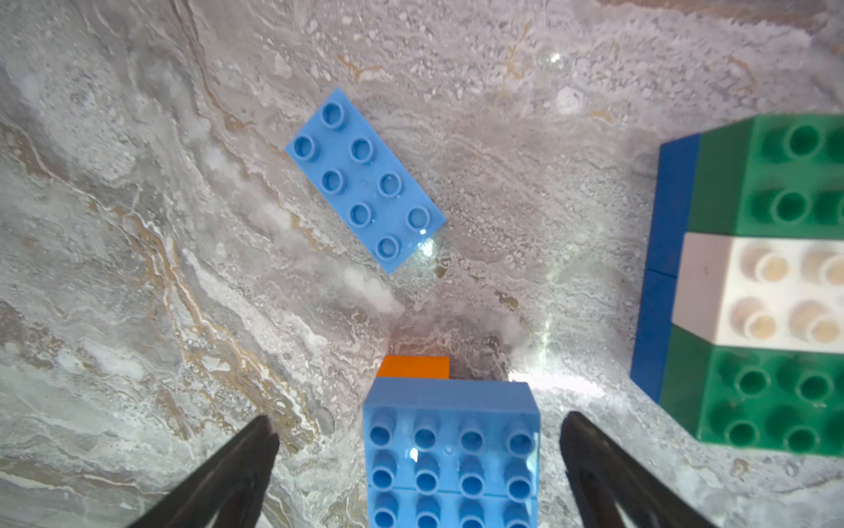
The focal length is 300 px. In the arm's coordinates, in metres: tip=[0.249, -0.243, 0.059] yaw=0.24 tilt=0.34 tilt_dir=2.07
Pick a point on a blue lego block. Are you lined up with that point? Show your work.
Blue lego block: pixel (449, 456)
Spot straight below the gripper: (421, 406)
Gap right in the picture: about 0.010 m
Gap up in the picture: about -0.015 m
Picture right, in the arm's axes = (cos(yaw), sin(yaw)) = (cos(0.24), sin(0.24)) = (0.971, 0.238)
Picture up, in the arm's axes = (-sin(yaw), cos(yaw)) = (-0.238, 0.971)
Move = gap right * picture right + gap up * picture up = 0.010 * (0.971, 0.238) + (-0.015) * (-0.238, 0.971) = (0.013, -0.012) m
New position = tip + move = (0.249, -0.243) + (0.013, -0.012) = (0.262, -0.255) m
Length of the move = sqrt(0.013^2 + (-0.012)^2) = 0.018 m
Lined up (within 0.02 m)? 0.018 < 0.02, so yes
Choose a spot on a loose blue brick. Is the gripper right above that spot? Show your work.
Loose blue brick: pixel (365, 181)
Spot straight below the gripper: (421, 406)
Gap right in the picture: about -0.024 m
Gap up in the picture: about 0.076 m
Picture right, in the arm's axes = (cos(yaw), sin(yaw)) = (cos(0.24), sin(0.24)) = (0.971, 0.238)
Picture up, in the arm's axes = (-sin(yaw), cos(yaw)) = (-0.238, 0.971)
Move = gap right * picture right + gap up * picture up = -0.024 * (0.971, 0.238) + 0.076 * (-0.238, 0.971) = (-0.041, 0.068) m
New position = tip + move = (0.249, -0.243) + (-0.041, 0.068) = (0.208, -0.175) m
Length of the move = sqrt((-0.041)^2 + 0.068^2) = 0.079 m
Lined up (within 0.02 m)? 0.079 >= 0.02, so no
